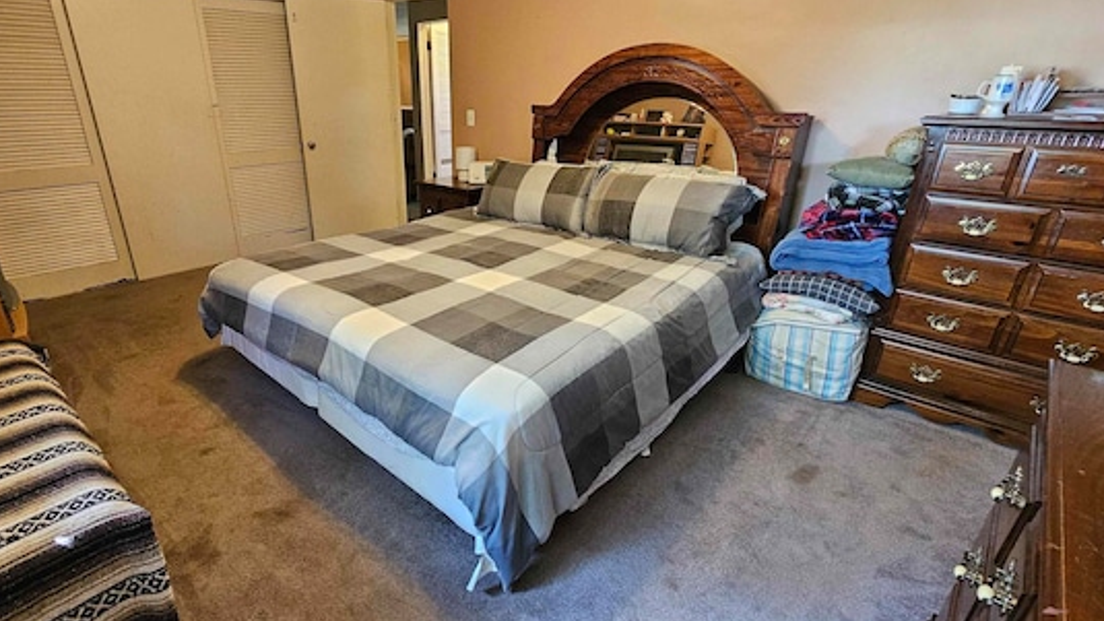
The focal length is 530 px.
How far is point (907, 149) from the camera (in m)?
2.09
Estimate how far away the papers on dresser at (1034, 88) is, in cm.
185.9
